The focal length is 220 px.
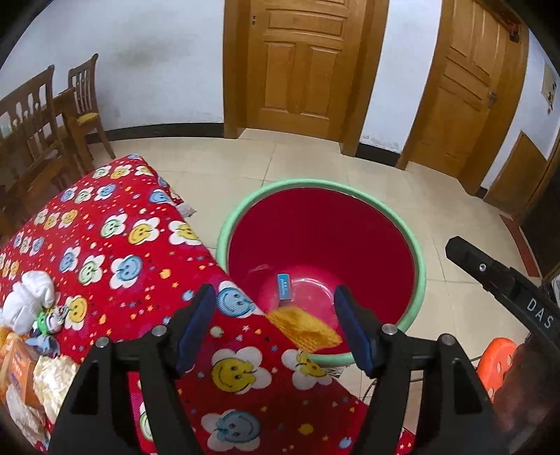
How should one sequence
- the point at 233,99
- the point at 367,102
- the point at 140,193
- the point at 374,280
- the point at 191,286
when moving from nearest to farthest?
1. the point at 191,286
2. the point at 140,193
3. the point at 374,280
4. the point at 367,102
5. the point at 233,99

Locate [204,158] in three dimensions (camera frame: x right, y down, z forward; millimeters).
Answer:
(-484, -487, 1306)

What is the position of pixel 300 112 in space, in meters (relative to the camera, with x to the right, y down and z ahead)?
(0.176, -0.918, 1.468)

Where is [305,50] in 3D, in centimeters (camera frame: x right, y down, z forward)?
(19.1, -124.5, 108.5)

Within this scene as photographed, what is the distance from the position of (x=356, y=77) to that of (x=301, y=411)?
1642 millimetres

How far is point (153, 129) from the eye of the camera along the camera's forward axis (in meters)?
1.453

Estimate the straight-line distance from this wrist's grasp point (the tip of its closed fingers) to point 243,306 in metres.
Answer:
0.041

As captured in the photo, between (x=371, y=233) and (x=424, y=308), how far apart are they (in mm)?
705

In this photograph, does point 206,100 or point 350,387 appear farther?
point 206,100

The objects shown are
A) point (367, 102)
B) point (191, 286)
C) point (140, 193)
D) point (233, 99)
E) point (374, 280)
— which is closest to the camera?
point (191, 286)

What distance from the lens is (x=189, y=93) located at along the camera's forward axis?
1230mm

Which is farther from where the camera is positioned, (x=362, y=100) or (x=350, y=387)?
(x=362, y=100)

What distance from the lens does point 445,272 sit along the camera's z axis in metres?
0.835

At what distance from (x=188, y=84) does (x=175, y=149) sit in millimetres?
502

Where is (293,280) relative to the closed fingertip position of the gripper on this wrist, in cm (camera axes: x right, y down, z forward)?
(3.3, 6.8, 31.4)

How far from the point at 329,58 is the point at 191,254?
158.6 centimetres

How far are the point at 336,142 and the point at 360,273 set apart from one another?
57.91 inches

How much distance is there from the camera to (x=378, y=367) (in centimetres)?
6.0

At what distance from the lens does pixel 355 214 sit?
309 mm

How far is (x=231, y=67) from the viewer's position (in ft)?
3.542

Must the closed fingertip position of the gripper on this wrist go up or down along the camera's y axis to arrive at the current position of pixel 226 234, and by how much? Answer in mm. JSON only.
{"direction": "up", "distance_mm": 32}

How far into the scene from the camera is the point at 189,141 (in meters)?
1.455

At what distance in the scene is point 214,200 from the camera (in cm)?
104.9

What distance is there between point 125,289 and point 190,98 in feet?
5.236

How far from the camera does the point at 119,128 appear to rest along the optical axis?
1.435m

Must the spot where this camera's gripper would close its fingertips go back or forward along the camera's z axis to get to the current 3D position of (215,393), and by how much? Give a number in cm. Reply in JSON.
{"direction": "back", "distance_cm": 2.3}
